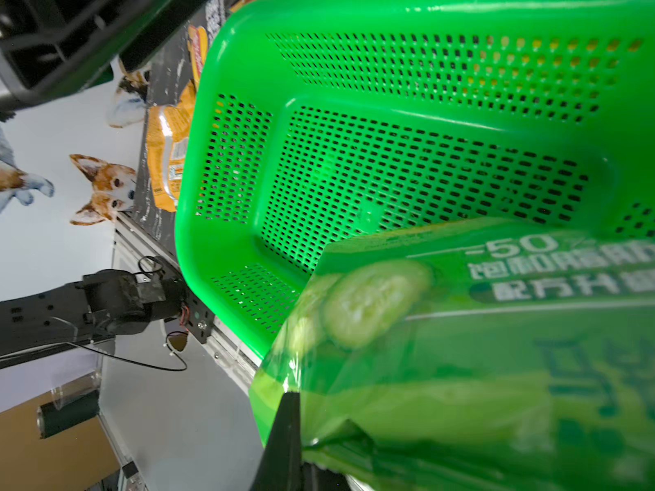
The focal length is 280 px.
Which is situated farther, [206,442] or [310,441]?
[206,442]

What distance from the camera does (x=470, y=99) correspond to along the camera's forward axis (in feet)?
0.706

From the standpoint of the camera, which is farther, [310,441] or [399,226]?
[399,226]

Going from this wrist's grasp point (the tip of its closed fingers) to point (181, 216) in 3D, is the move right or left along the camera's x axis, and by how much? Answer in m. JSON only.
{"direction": "left", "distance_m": 0.160}

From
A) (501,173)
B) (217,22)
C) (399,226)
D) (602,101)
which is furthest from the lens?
(217,22)

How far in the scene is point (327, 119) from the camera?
0.308 metres

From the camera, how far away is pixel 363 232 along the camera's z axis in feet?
0.947

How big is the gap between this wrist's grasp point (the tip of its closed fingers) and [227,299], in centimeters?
20.3

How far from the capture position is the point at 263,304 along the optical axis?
27.9 cm

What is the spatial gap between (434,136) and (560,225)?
0.368ft

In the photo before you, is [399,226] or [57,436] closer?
[399,226]

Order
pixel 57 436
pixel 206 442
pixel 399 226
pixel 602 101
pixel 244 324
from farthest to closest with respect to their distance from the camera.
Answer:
pixel 57 436, pixel 206 442, pixel 399 226, pixel 244 324, pixel 602 101

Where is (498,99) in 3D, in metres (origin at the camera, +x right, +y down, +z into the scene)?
(0.117, -0.094, 0.205)

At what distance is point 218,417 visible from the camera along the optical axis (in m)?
0.431

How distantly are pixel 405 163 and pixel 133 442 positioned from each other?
82.7 centimetres

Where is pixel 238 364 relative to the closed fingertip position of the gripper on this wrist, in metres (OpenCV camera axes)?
(-0.127, 0.116, 0.308)

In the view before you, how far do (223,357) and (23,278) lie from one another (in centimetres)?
49.2

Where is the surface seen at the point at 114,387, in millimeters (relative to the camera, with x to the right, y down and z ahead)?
(-563, 350, 668)

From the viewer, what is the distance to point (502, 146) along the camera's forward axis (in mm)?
227

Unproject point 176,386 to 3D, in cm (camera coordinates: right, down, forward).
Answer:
(-29.3, 25.3, 50.0)

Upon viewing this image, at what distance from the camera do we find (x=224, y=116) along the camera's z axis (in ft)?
0.967

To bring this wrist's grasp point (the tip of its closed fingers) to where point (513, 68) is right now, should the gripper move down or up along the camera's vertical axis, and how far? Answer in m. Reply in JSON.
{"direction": "up", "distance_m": 0.151}

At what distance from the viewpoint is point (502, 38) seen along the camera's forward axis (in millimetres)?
161

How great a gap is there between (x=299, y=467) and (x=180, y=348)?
51.0cm

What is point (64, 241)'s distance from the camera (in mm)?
552

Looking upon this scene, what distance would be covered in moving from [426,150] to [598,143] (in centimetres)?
10.7

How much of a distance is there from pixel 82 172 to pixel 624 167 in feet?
2.611
